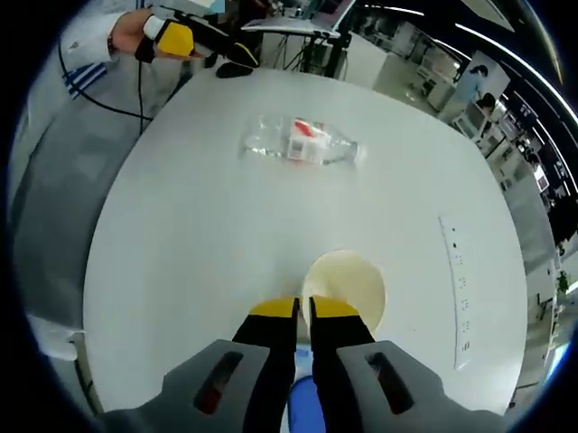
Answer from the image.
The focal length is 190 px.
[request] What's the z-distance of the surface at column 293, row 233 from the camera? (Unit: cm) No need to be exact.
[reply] Depth: 22 cm.
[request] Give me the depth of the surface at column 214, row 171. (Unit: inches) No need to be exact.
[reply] Close to 10 in.
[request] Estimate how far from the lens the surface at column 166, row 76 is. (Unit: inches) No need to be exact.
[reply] 16 in from the camera.
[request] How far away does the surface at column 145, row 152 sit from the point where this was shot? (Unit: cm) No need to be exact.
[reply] It's roughly 24 cm from the lens.
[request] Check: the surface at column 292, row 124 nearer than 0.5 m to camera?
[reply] yes
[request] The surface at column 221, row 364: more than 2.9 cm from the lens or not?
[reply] yes
